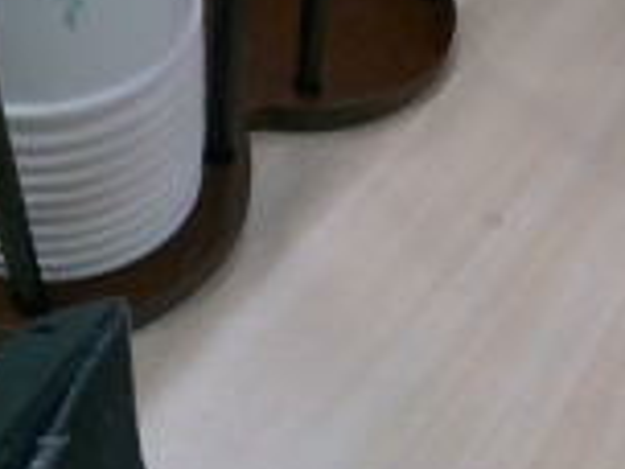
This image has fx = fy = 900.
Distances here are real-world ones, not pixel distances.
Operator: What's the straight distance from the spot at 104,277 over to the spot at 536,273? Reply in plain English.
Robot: approx 0.114 metres
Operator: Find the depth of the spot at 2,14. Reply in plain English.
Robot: About 0.156 metres.
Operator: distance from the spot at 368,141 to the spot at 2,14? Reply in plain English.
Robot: I'd say 0.130 metres.
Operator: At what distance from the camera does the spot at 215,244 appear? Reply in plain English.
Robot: Depth: 0.222 metres.
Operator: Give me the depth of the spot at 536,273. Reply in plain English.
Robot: Looks like 0.241 metres.
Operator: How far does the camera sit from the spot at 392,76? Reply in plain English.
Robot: 0.270 metres.
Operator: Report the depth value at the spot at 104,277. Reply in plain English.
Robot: I'd estimate 0.211 metres.
